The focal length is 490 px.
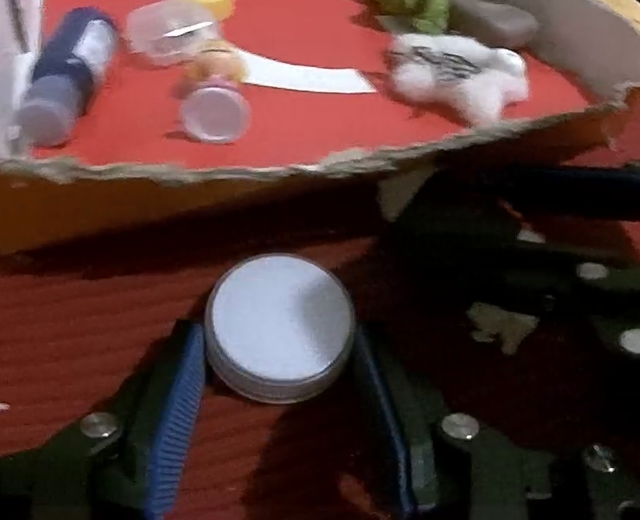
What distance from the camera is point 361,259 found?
0.501 feet

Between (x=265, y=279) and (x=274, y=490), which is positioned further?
(x=265, y=279)

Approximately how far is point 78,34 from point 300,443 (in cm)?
15.3

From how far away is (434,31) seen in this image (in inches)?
8.62

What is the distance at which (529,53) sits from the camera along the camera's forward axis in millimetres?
237

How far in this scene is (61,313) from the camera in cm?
12.4

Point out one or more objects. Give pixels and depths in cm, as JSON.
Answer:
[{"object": "round silver tin", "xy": [278, 311], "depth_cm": 12.7}, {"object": "red floor", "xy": [325, 126], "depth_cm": 17.4}]

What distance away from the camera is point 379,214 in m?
0.163

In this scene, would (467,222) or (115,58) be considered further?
(115,58)

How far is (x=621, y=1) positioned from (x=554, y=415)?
18.13 inches

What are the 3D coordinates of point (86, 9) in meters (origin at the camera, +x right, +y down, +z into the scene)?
(-0.089, -0.095, 0.155)

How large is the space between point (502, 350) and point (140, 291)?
0.110m

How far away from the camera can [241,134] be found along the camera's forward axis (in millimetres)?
163

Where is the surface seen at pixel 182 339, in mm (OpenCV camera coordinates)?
(-31, 19, 110)

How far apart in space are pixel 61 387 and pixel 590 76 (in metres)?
0.270

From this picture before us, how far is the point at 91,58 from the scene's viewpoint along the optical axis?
0.147 metres

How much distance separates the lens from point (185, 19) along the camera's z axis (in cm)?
18.1

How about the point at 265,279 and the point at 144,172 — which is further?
the point at 265,279
